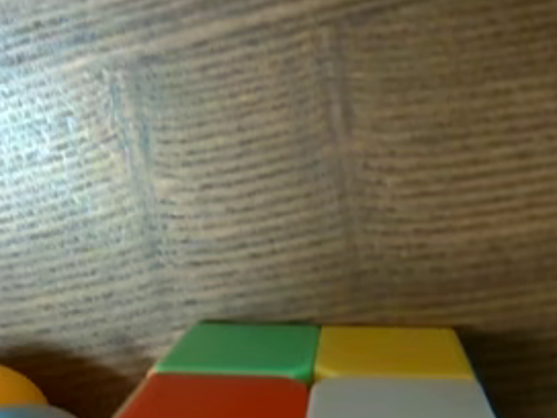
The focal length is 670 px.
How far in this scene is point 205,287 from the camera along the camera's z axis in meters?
0.124

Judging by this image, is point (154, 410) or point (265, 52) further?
point (265, 52)

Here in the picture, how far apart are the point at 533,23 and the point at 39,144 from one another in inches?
3.51

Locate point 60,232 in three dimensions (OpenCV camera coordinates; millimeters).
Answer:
(-40, 5, 127)

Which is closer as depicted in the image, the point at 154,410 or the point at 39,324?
the point at 154,410

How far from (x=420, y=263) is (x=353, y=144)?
24 millimetres

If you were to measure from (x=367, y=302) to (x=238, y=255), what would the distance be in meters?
0.025

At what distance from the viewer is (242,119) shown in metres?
0.119

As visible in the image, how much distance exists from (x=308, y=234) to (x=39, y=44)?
58mm

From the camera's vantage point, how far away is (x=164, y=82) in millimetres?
120

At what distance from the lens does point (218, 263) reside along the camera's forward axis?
0.124 meters

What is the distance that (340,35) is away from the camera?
115 mm

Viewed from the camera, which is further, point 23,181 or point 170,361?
point 23,181

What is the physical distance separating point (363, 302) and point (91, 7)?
0.232 feet

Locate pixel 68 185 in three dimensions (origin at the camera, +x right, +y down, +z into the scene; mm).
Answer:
(-38, -4, 125)

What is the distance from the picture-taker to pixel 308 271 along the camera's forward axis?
12.1 centimetres

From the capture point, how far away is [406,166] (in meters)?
0.116

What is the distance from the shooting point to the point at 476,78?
113 mm

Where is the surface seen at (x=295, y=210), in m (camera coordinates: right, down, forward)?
(0.003, 0.000, 0.120)

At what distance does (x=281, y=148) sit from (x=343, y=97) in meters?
0.014

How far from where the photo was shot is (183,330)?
12.6 centimetres
